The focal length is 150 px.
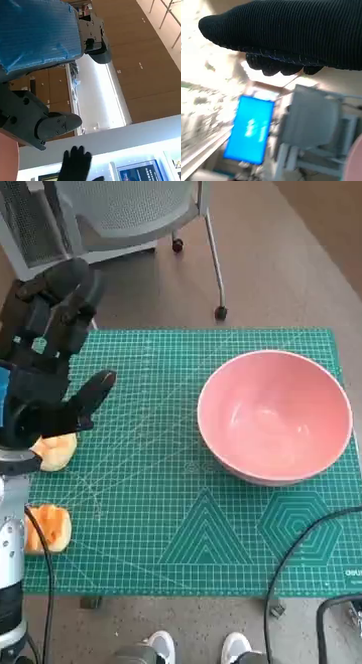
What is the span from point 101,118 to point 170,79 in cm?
96.6

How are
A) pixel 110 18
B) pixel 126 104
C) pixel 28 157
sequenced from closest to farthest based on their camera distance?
pixel 28 157, pixel 126 104, pixel 110 18

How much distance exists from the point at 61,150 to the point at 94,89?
1.230 m

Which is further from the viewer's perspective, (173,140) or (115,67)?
(115,67)

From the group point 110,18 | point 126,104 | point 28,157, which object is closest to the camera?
point 28,157

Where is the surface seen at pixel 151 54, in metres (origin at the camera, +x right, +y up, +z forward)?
(0.820, 0.490, 2.013)

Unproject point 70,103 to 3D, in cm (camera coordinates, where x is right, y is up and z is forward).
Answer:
(-24.0, -15.9, 175.1)

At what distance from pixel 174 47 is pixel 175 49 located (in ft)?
0.104

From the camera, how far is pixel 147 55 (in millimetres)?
2011

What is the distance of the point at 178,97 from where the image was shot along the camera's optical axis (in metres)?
1.714

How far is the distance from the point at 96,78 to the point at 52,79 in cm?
61.4

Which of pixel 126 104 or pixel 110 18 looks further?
pixel 110 18

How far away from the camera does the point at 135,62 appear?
1.971m

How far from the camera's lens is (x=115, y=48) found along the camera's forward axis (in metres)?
2.090

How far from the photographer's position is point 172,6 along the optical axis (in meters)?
2.674

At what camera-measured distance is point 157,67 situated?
6.283 ft

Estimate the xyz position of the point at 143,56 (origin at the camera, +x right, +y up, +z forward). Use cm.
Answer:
(71.4, 45.2, 200.2)

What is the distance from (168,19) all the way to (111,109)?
6.623 feet

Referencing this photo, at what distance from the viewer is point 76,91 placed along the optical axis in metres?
2.036

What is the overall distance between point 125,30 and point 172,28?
94.1 centimetres

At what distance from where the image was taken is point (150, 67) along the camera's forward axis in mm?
1922

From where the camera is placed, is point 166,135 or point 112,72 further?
point 112,72

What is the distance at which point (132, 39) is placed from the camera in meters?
2.140
